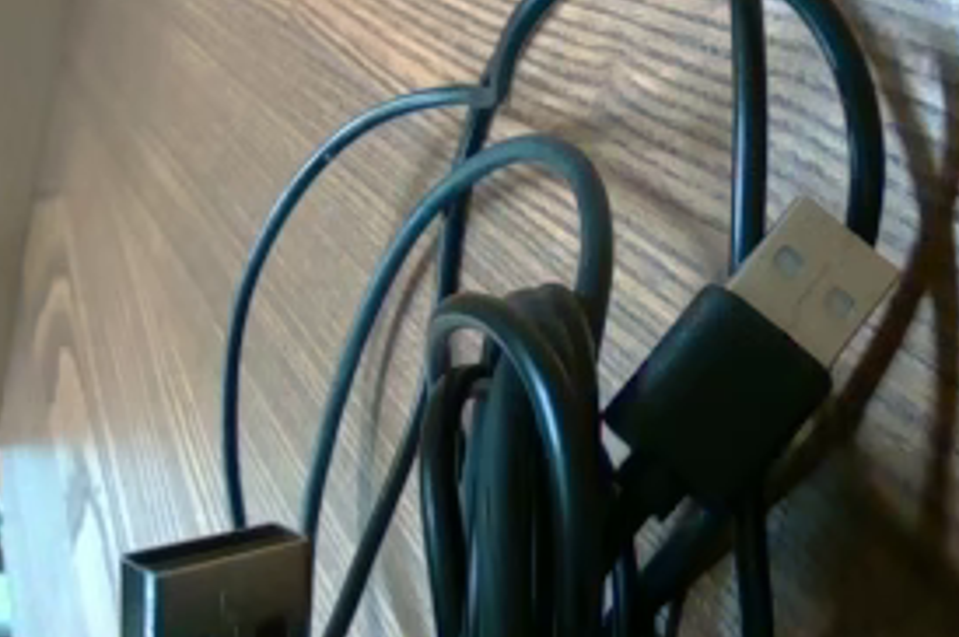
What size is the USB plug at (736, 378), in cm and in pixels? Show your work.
True size ≈ 3.1 cm
Edge pixels: (641, 502), (849, 234)
Size in pixels = sqrt((849 - 641)^2 + (502 - 234)^2) = 339 px
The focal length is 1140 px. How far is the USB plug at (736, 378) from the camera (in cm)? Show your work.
Distance from the camera = focal length * true size / size in pixels = 1140 * 3.1 / 339 = 10.4 cm
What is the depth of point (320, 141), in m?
0.28
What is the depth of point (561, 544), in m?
0.09
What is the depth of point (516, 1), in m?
0.20
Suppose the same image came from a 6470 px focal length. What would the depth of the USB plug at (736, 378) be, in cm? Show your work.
Distance from the camera = focal length * true size / size in pixels = 6470 * 3.1 / 339 = 59.2 cm
